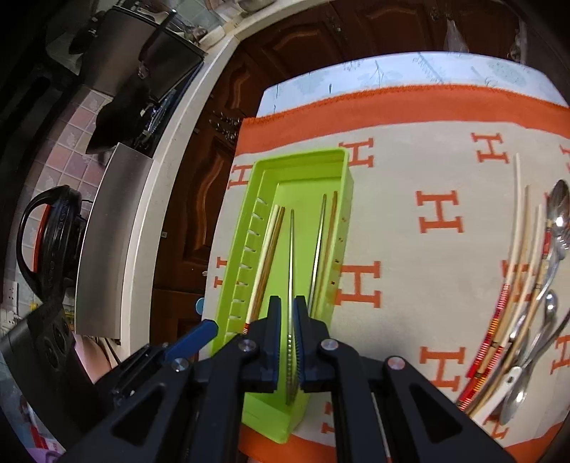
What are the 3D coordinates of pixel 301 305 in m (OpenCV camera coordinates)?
(0.008, 0.031, 0.109)

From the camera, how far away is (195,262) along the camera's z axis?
403 mm

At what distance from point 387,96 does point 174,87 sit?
0.67m

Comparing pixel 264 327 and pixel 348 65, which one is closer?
pixel 264 327

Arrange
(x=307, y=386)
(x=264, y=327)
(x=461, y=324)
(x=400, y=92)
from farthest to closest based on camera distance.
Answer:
1. (x=400, y=92)
2. (x=461, y=324)
3. (x=264, y=327)
4. (x=307, y=386)

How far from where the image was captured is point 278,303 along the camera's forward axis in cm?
11.2

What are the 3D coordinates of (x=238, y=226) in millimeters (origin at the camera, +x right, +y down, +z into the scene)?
(-53, -21, 239)

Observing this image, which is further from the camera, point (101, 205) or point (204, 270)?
point (204, 270)

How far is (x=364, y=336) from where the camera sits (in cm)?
18.3

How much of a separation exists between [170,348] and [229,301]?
10.1 cm

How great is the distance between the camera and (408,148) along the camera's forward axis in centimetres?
20.0

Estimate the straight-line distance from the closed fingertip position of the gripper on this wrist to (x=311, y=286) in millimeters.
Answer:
95

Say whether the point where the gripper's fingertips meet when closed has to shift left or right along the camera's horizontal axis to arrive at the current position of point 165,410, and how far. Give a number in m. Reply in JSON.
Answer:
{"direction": "left", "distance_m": 0.036}

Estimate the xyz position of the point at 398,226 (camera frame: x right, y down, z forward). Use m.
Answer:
(0.109, -0.018, 0.191)

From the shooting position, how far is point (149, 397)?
4.7cm

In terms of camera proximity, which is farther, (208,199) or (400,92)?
(208,199)

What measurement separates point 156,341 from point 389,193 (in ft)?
1.36

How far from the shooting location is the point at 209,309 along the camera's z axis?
0.29m

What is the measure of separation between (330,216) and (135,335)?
0.33 metres

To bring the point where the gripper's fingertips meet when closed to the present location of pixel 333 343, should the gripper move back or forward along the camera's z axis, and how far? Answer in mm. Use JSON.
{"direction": "back", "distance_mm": 50}

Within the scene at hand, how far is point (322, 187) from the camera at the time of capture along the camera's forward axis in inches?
9.64

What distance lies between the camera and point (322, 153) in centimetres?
20.6

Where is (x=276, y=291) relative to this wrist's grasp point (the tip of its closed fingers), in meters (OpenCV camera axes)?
(-0.011, 0.016, 0.113)

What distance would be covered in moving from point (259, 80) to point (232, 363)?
0.83 m

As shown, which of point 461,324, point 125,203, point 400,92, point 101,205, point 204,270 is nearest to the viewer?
point 461,324

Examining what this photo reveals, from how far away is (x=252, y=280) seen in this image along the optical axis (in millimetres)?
257

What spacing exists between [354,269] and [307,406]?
15.7cm
